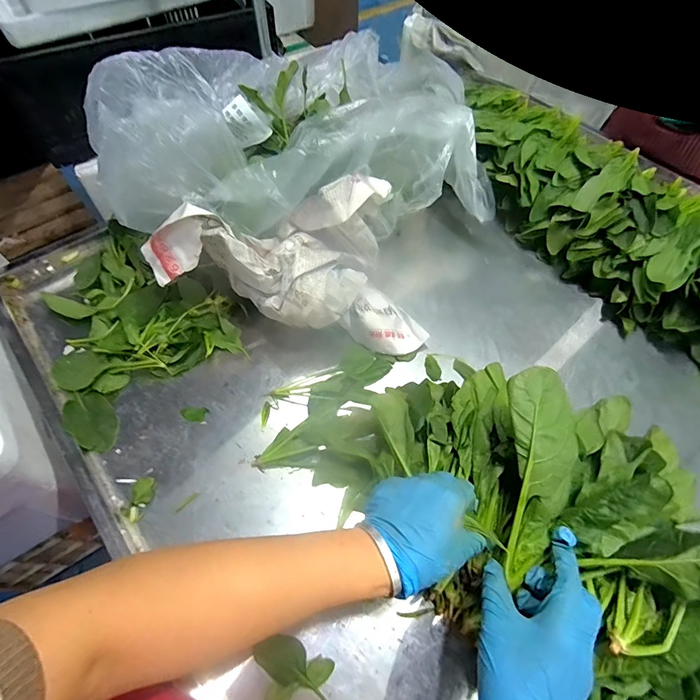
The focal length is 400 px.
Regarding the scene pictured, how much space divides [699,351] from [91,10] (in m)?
1.260

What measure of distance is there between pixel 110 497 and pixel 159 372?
163mm

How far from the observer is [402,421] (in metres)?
0.428

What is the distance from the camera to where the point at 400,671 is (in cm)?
38.0

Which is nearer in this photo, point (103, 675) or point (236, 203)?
point (103, 675)

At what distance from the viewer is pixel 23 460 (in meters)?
0.471

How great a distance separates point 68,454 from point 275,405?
9.48 inches

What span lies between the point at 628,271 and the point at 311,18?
211.5 cm

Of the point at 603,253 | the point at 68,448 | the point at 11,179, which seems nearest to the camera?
the point at 68,448

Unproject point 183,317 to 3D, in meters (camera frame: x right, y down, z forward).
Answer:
(-0.227, -0.045, 0.545)

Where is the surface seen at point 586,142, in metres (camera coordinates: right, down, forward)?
(0.403, -0.354, 0.680)

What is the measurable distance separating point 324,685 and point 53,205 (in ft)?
7.120

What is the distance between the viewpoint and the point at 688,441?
503 mm

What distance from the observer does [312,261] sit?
1.588ft

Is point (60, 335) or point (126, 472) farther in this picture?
point (60, 335)

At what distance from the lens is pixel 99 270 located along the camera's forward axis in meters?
0.609

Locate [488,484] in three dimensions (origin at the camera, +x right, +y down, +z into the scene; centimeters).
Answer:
(13.0, 12.7, 37.5)

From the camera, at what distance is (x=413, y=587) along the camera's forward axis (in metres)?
0.296

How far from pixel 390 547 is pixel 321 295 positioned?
0.945 ft

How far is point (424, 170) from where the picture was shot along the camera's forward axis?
60.0 centimetres

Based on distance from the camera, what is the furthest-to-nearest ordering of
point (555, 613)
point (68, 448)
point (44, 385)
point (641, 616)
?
point (44, 385) > point (68, 448) > point (641, 616) > point (555, 613)

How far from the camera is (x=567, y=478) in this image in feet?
1.132

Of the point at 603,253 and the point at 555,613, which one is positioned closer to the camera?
the point at 555,613
